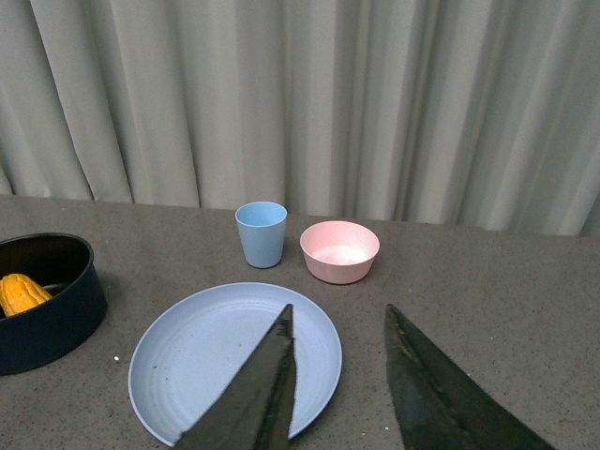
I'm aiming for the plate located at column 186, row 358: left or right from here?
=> left
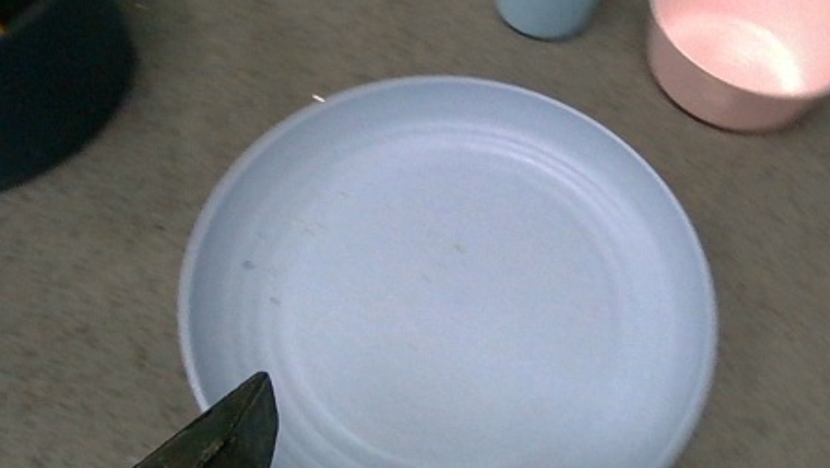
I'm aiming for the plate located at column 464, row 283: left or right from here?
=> left
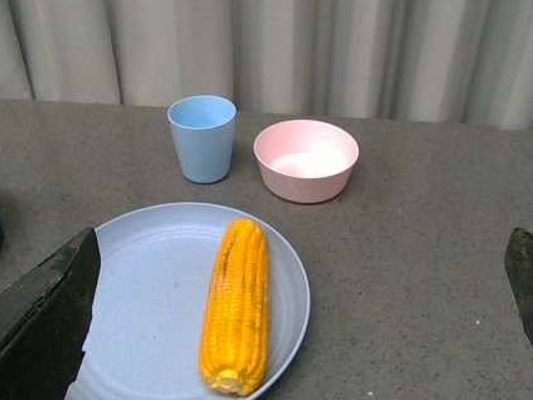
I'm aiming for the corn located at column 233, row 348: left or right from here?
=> left
